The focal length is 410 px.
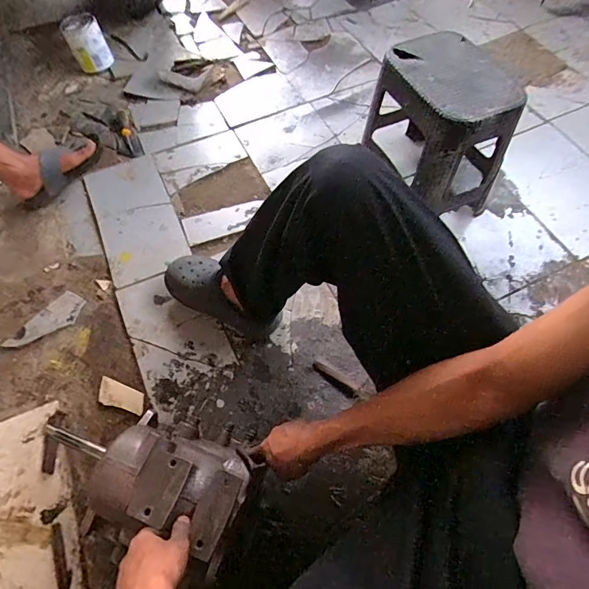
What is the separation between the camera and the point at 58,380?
843 millimetres

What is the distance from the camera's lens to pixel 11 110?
1.221m

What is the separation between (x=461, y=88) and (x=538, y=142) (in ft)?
1.566

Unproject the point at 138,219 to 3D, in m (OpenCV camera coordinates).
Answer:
(-0.392, -0.189, 1.025)

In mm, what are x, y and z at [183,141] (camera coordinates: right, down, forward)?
(-314, -433, 1153)

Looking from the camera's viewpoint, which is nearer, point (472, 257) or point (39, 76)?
point (472, 257)

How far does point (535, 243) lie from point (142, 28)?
1314 mm

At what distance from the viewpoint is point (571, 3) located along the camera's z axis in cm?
143.1

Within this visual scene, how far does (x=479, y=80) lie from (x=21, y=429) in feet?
3.699

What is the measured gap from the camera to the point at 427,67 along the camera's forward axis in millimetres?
840

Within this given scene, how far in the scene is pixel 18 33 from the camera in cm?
142.9

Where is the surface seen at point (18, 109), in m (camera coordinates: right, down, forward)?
(-0.829, -0.558, 1.229)

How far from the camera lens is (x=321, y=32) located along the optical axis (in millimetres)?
1376

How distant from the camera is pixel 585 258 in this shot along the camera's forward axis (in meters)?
0.941

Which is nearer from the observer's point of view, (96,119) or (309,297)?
(309,297)

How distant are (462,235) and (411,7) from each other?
1.024m

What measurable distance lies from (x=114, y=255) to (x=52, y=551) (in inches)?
23.49

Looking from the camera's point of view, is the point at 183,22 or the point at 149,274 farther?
the point at 183,22

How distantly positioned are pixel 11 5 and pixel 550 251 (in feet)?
6.154

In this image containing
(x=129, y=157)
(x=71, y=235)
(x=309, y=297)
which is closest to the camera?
(x=309, y=297)

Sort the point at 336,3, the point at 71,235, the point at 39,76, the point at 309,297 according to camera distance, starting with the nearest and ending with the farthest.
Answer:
the point at 309,297 → the point at 71,235 → the point at 39,76 → the point at 336,3

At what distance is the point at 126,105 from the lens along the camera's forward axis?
1220 millimetres

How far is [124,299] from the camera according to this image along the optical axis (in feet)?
3.008
